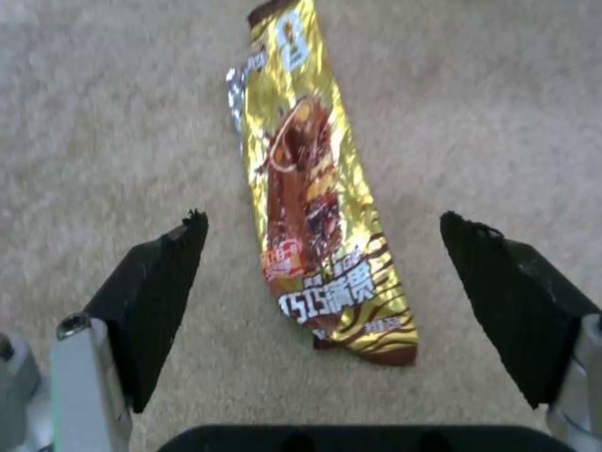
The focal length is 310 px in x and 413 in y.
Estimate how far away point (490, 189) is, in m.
0.199
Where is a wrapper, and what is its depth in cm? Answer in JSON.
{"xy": [313, 189], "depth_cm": 19.0}
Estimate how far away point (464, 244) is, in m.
0.111
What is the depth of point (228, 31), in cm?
23.7
